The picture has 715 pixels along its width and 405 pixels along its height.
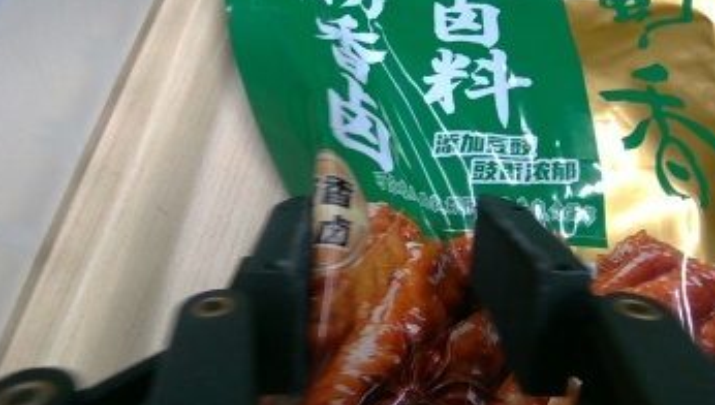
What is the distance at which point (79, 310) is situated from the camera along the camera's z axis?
0.348 ft

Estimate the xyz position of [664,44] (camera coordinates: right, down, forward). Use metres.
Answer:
(0.090, -0.047, 0.131)

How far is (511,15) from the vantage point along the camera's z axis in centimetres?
13.3

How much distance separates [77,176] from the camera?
118mm

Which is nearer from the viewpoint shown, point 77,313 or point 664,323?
point 664,323

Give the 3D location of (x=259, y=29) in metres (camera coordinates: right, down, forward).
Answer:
(-0.028, -0.049, 0.127)

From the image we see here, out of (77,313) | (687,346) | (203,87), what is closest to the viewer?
(687,346)

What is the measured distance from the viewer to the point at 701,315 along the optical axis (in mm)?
92

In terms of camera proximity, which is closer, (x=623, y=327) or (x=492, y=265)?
(x=623, y=327)

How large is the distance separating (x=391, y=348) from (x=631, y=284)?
5.2 centimetres

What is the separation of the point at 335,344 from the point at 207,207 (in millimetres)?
56

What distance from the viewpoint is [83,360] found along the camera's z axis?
10.2 centimetres

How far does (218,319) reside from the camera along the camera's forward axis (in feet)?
0.204

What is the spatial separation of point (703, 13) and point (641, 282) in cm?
10.0

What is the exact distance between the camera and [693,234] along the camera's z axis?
11.0 cm

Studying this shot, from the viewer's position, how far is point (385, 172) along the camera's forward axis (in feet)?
0.360

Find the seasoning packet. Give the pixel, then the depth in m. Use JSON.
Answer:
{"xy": [496, 164], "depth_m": 0.111}

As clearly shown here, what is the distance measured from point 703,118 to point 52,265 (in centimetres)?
17.4
